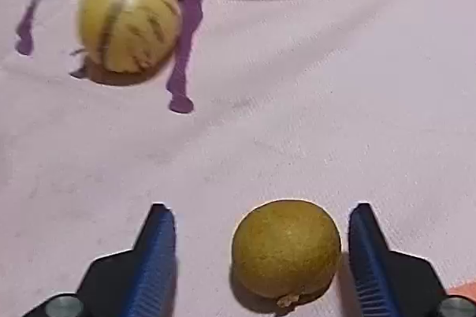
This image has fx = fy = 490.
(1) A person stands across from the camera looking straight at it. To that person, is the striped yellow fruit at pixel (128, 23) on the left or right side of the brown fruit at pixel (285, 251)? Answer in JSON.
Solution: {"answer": "right"}
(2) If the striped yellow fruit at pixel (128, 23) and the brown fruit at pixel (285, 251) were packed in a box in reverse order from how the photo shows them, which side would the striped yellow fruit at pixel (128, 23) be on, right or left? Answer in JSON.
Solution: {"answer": "right"}
